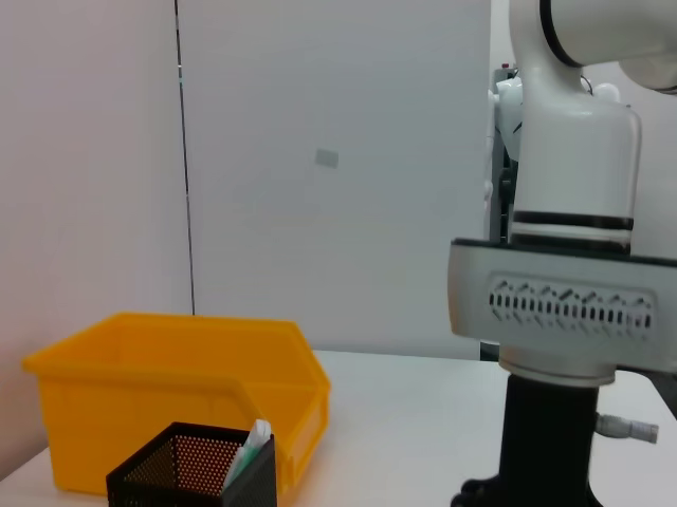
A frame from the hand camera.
As seen in the photo, which lies farther from the camera: point column 154, row 492 or point column 94, row 228? Tell me briefly. I'd go with point column 94, row 228.
Depth to point column 335, row 359, please. I need it in cm. Tell me briefly. 84.0cm or so.
Tell me how far into the scene point column 56, row 326 sits, measured from the camera. I need it in cm. Tell me briefly. Looks like 64.5cm.
How distant is point column 379, row 453 from point column 335, row 359? I need it in cm. Tell me briefly. About 25.3cm apart.
